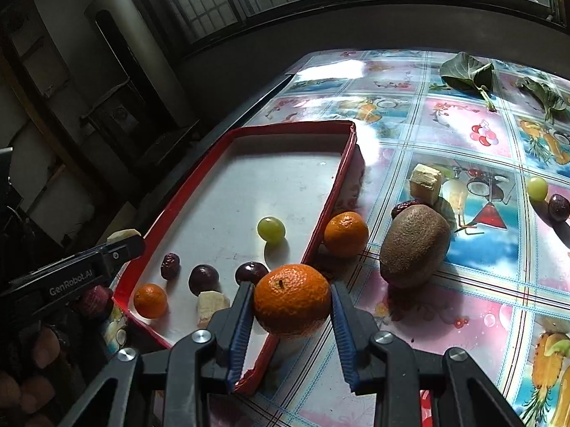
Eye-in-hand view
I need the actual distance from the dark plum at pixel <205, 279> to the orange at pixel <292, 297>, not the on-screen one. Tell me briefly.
~13.0 cm
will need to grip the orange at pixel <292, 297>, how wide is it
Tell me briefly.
3.3 cm or so.
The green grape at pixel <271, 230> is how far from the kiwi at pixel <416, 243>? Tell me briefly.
Straight line: 12.0 cm.
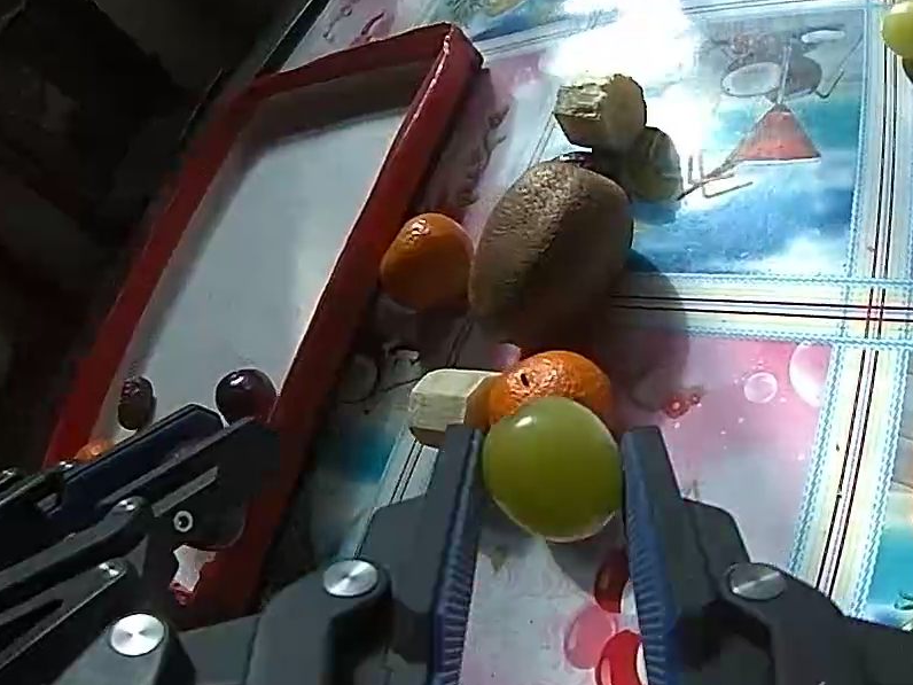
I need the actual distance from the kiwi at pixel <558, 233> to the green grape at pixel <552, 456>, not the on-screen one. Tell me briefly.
~10.9 cm
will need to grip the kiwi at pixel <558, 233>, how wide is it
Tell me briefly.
4.4 cm or so.
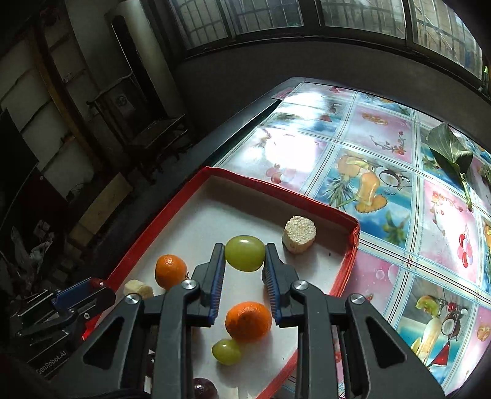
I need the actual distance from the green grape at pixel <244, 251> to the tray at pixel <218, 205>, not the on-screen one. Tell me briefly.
~12.6 cm
